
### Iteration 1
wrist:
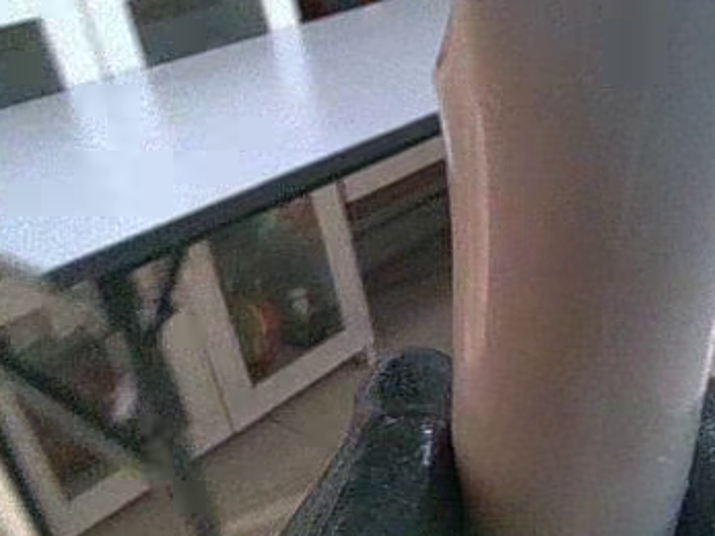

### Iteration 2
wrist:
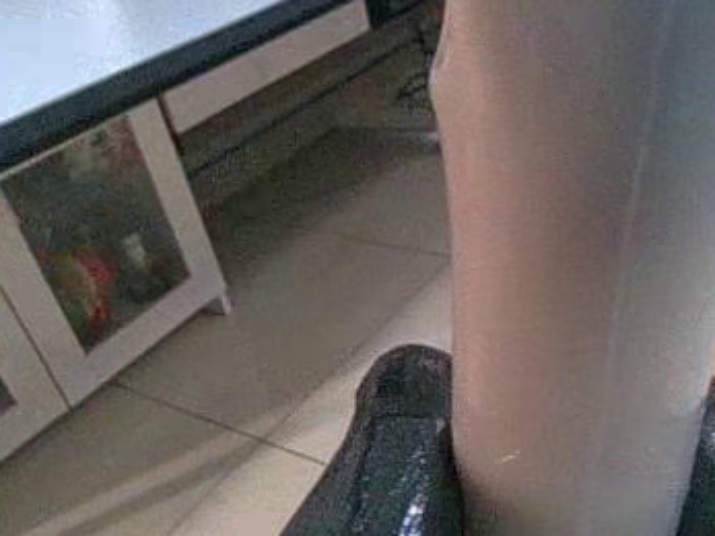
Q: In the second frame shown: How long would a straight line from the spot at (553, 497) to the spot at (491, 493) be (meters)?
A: 0.005 m.
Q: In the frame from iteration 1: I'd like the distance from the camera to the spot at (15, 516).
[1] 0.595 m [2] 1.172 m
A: 2
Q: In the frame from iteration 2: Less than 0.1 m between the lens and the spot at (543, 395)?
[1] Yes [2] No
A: 1
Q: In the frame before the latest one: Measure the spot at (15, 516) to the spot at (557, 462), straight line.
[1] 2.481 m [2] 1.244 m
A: 2
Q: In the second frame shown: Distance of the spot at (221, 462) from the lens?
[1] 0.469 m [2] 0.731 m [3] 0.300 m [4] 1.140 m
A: 4
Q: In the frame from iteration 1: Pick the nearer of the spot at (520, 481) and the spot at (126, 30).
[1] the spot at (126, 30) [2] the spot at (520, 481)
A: 2
